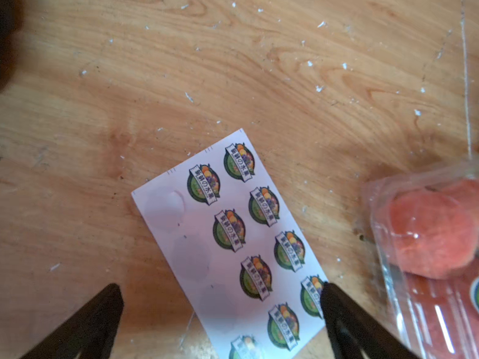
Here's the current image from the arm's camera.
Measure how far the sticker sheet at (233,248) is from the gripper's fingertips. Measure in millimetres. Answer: 28 millimetres.
